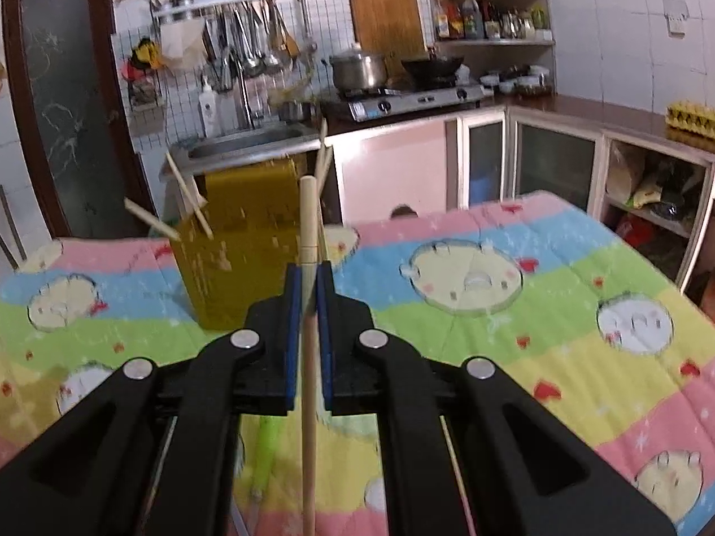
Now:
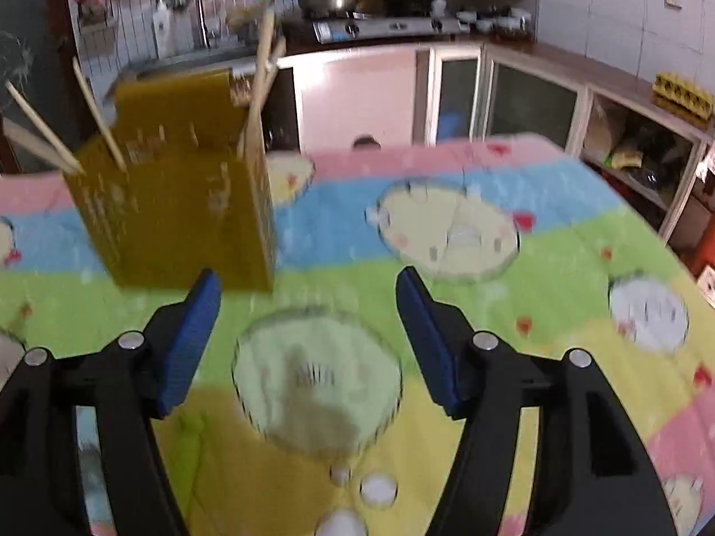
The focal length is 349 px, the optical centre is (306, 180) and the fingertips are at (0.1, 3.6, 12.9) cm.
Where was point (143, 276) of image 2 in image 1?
[225, 322]
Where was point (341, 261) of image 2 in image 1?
[382, 305]
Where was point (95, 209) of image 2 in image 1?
[190, 269]
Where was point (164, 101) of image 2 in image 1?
[242, 189]
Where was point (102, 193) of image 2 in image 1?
[194, 257]
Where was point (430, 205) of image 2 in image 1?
[451, 259]
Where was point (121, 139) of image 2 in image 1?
[209, 217]
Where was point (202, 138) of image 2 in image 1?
[274, 217]
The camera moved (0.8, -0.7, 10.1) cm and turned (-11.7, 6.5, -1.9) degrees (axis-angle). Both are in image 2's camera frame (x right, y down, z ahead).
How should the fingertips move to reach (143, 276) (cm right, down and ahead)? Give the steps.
Match in image 1: (225, 322)
Lens distortion: too large to triangulate
Depth by eye ≈ 27.3 cm
Right of the camera ≈ -14.3 cm
Down from the camera ≈ 8.4 cm
From the fingertips = (right, down, depth) - fingertips = (-14.3, 8.4, 27.3) - (0.1, 3.6, 12.9) = (-14.4, 4.8, 14.4) cm
Would closing now pinch that exact spot? no
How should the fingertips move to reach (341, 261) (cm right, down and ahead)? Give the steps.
Match in image 1: (382, 305)
Lens distortion: too large to triangulate
Depth by eye ≈ 29.9 cm
Right of the camera ≈ 3.1 cm
Down from the camera ≈ 7.1 cm
From the fingertips = (right, down, depth) - fingertips = (3.1, 7.1, 29.9) - (0.1, 3.6, 12.9) = (3.0, 3.5, 17.0) cm
Would closing now pinch that exact spot? no
